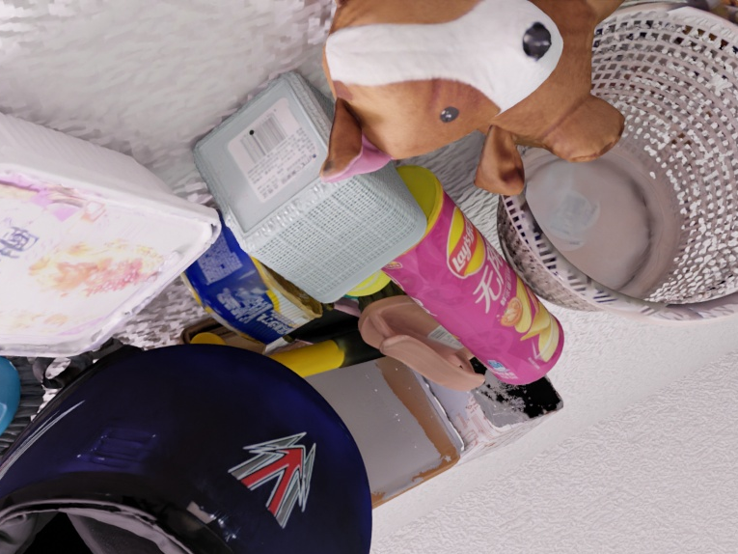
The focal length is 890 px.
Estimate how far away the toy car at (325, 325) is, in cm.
79.4
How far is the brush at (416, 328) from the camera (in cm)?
72.4
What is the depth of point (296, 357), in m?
0.765
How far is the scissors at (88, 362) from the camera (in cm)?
63.9
